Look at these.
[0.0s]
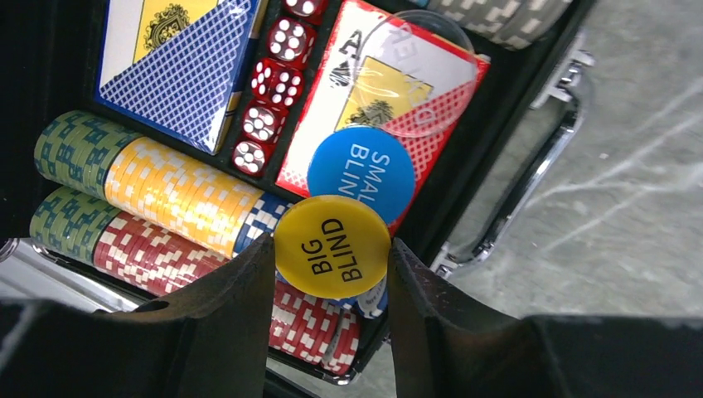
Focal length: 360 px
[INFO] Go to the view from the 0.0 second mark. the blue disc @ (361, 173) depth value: 0.164 meters
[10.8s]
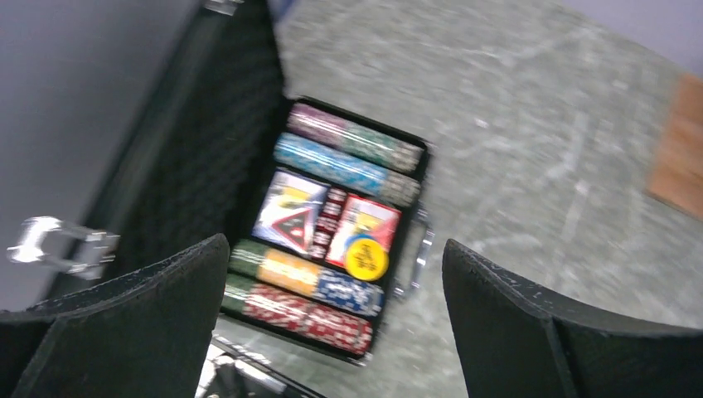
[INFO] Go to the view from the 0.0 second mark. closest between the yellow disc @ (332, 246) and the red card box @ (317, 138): the yellow disc
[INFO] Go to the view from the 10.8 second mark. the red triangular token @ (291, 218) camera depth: 0.443 meters
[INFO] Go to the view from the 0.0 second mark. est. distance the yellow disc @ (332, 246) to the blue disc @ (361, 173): 0.041 meters
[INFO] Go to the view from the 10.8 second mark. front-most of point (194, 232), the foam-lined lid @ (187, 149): the foam-lined lid @ (187, 149)
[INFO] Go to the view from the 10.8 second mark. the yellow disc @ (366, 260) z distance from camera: 0.435 meters
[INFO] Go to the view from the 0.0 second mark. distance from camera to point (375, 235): 0.137 meters
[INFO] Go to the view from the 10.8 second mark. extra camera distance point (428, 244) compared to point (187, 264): 0.377 meters
